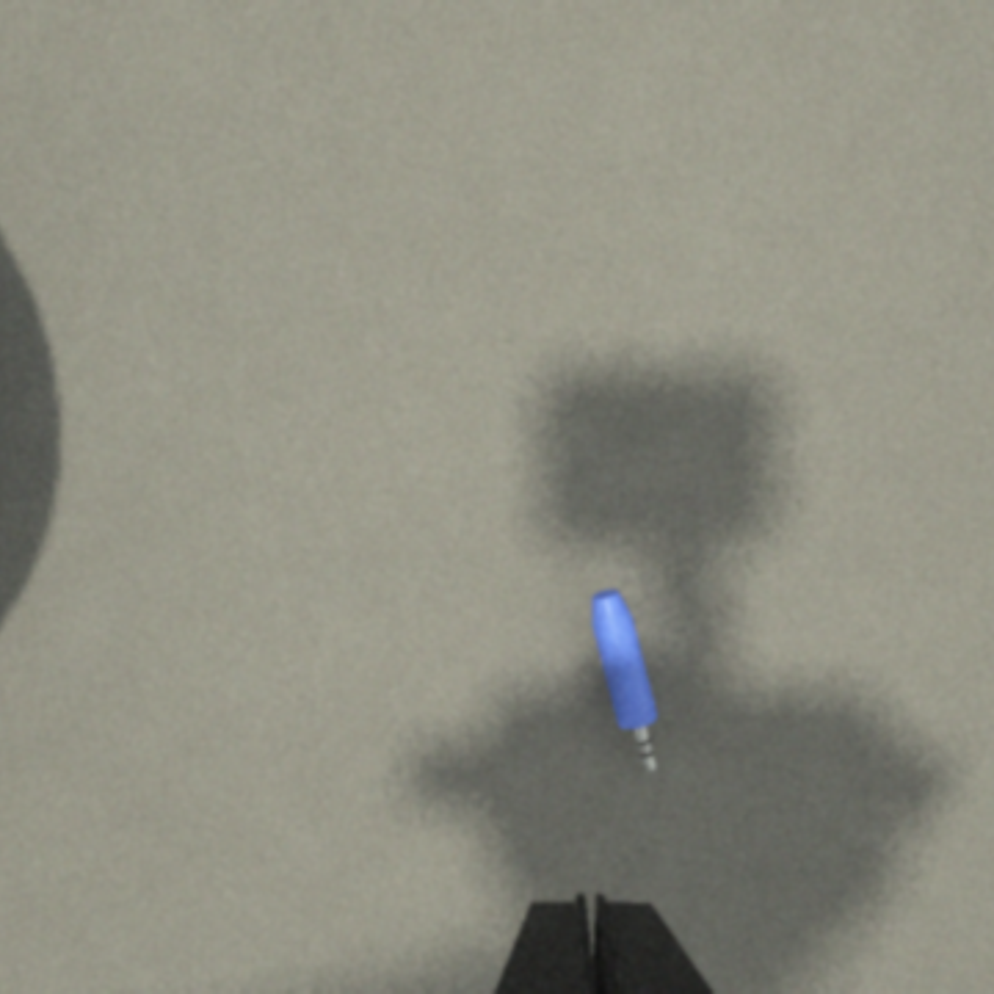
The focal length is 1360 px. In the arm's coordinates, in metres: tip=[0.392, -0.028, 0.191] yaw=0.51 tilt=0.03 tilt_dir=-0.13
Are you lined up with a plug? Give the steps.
Plug: at (625, 669)
Going straight down, the gripper lands at: (520, 490)
Offset right in the image ≈ 0.026 m
Offset up in the image ≈ -0.043 m
Image right, in the arm's axes = (cos(yaw), sin(yaw)) = (cos(0.51), sin(0.51)) = (0.873, 0.488)
Image up, in the arm's axes = (-sin(yaw), cos(yaw)) = (-0.488, 0.873)
Move = offset right × image right + offset up × image up = 0.026 × (0.873, 0.488) + (-0.043) × (-0.488, 0.873) = (0.044, -0.025) m
Target = tip + move = (0.392, -0.028) + (0.044, -0.025) = (0.436, -0.053) m
Distance to move = √(0.044² + (-0.025)²) = 0.051 m
Lined up (within 0.02 m)? 0.051 ≥ 0.02, so no
